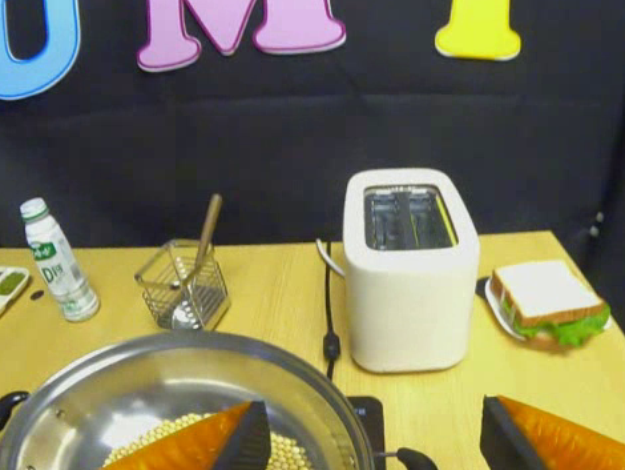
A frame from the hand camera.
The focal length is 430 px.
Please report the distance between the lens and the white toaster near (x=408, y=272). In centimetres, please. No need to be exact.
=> Somewhere near 35 centimetres.
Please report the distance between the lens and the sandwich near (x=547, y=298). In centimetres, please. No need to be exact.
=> Somewhere near 44 centimetres.
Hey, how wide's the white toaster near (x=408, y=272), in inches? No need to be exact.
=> 5 inches
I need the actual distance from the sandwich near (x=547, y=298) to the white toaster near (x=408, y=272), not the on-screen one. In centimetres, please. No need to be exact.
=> The distance is about 19 centimetres.
